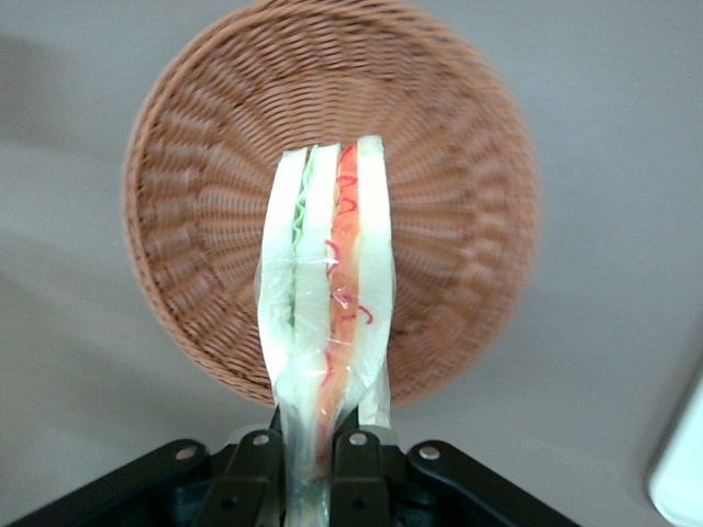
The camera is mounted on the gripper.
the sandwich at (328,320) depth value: 14.8 cm
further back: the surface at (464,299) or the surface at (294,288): the surface at (464,299)
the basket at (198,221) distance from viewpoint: 34.7 cm
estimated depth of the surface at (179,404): 39.9 cm
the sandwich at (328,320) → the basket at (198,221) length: 23.9 cm
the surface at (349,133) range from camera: 32.1 cm
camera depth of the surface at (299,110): 32.0 cm
